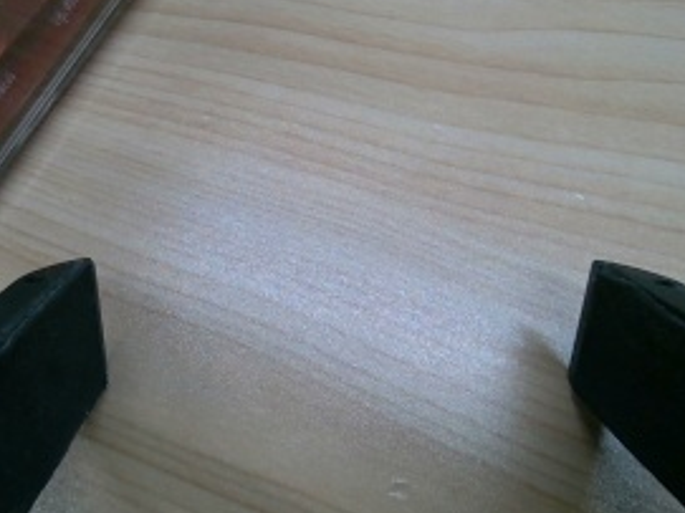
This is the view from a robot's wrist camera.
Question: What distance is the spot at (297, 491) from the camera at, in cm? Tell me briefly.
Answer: About 9.0 cm from the camera.

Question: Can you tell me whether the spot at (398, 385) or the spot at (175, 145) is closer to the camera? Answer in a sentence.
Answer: The spot at (398, 385) is the nearer one.

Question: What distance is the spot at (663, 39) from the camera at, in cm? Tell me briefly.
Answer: Maybe 14.8 cm.

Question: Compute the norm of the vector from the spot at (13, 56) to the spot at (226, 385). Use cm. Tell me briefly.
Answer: Roughly 8.0 cm.

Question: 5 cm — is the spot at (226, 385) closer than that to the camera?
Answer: no

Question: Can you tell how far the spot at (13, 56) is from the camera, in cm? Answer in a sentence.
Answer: That's 10.7 cm.

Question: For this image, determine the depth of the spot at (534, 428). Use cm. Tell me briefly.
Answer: Somewhere near 9.8 cm.

